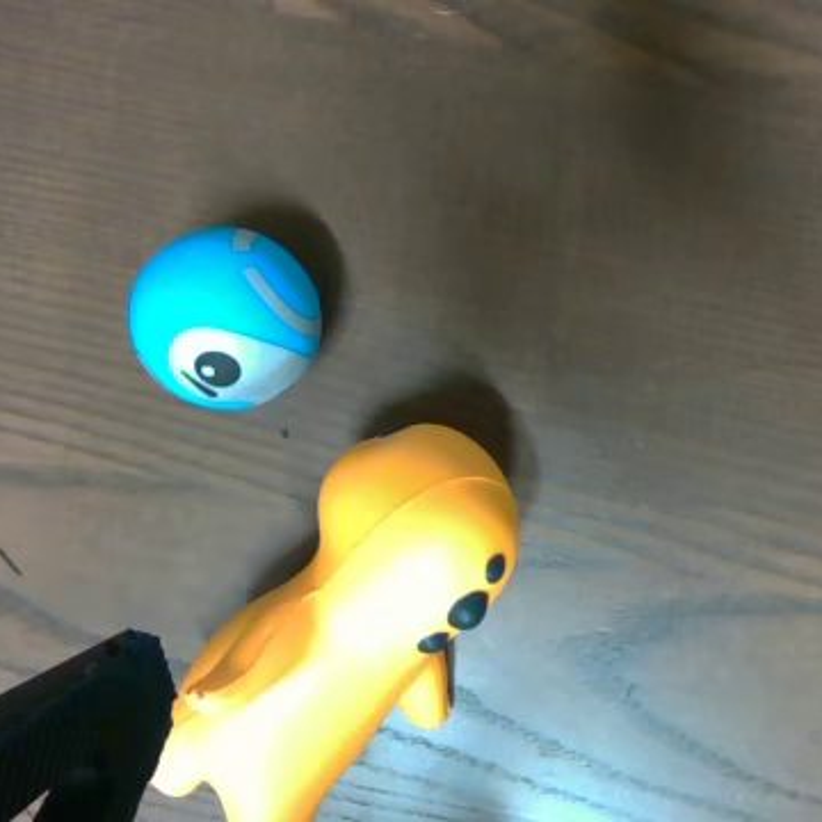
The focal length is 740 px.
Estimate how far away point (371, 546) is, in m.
0.210
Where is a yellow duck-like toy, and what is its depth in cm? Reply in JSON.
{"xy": [327, 654], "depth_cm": 20.9}
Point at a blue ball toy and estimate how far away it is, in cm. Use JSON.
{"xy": [224, 300], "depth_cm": 21.8}
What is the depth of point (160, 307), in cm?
21.8
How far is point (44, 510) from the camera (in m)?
0.277
